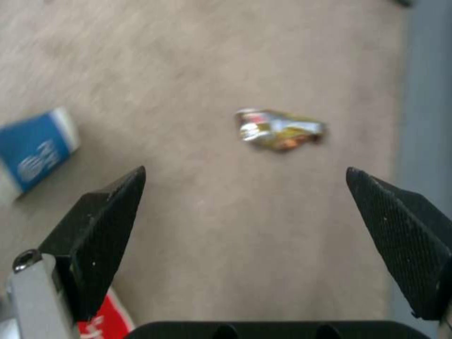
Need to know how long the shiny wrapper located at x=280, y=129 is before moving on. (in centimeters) 19.1 cm
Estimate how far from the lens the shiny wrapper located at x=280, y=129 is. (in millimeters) 524 mm
